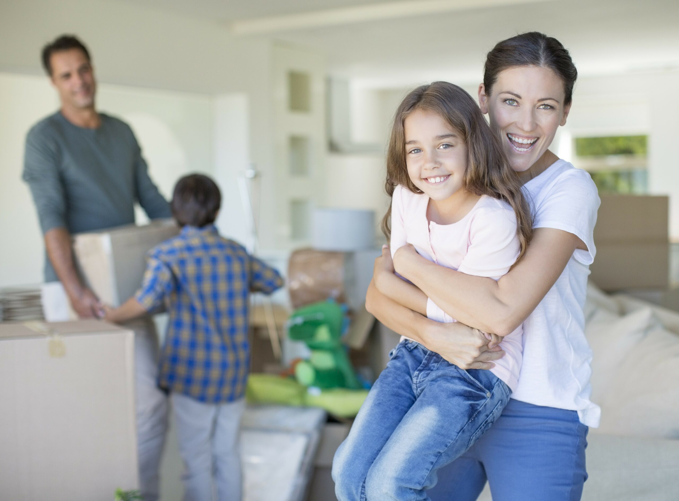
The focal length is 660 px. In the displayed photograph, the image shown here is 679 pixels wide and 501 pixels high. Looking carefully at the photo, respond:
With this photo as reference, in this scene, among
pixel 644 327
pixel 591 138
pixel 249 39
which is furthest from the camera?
pixel 591 138

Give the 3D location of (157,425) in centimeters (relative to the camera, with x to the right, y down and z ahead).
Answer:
(-64, 62, 232)

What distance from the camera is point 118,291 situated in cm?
214

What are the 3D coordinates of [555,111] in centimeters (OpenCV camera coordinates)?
(34, -22, 105)

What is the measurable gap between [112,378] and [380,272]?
728mm

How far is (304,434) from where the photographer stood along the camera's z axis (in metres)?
2.46

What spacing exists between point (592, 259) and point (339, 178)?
301 inches

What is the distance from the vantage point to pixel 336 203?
28.7 feet

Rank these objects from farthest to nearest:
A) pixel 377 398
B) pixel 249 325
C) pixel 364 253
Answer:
pixel 364 253, pixel 249 325, pixel 377 398

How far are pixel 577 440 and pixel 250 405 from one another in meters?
1.89

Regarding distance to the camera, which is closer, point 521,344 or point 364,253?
point 521,344

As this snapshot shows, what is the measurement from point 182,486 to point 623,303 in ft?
7.09

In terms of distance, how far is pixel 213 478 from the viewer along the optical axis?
240 cm

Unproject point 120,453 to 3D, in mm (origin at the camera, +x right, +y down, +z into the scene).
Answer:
(-501, 465, 1508)

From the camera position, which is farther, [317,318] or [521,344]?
[317,318]

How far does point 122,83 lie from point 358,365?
315 cm

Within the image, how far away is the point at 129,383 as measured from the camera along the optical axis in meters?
1.53

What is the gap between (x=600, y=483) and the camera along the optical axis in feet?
5.01

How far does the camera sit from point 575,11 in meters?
5.21

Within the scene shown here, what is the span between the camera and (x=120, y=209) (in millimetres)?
2318

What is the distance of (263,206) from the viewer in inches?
247

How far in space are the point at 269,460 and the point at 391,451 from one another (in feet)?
5.40
